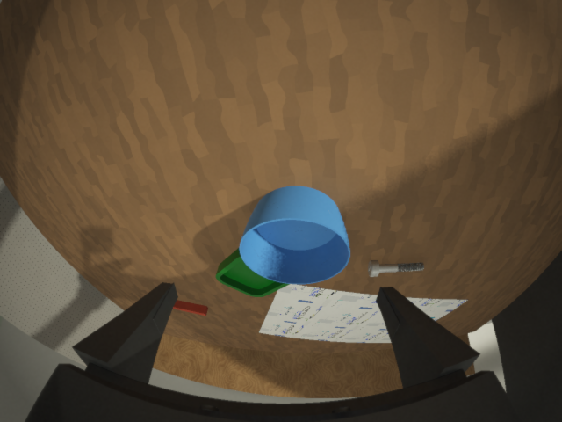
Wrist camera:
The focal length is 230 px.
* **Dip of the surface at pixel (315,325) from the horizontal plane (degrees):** 0 deg
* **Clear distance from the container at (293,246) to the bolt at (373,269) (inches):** 2 in
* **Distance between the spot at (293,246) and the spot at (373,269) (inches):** 3 in
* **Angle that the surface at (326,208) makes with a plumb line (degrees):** 7 deg
